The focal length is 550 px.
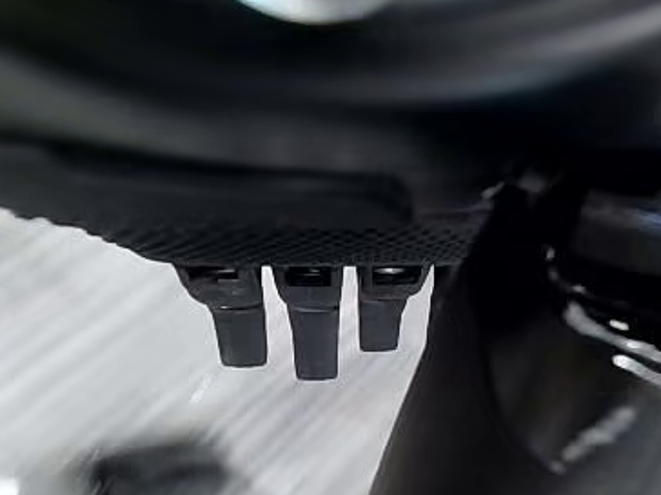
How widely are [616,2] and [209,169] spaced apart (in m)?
0.045

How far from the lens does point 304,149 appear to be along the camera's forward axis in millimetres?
65

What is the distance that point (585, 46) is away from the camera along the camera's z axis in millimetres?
51

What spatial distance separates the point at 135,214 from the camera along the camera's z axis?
7.9cm

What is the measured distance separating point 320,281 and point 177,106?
0.254ft

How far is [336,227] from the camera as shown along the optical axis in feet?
0.267

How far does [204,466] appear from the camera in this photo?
55.3 centimetres

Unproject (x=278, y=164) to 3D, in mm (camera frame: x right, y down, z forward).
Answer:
(-6, -9, 67)

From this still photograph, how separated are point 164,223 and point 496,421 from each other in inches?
2.08

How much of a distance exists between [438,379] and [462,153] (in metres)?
0.029

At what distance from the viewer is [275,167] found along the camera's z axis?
0.220ft

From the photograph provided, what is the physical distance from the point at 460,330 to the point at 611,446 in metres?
0.022

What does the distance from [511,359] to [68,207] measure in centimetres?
6.0

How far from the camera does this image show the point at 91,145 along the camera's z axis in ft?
0.218

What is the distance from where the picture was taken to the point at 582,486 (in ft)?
0.186

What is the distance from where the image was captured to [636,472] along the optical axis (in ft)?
0.178

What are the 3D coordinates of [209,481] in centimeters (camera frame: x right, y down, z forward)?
(-12.3, 23.8, 55.1)

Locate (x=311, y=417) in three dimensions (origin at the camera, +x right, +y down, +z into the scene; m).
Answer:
(-0.021, 0.186, 0.587)
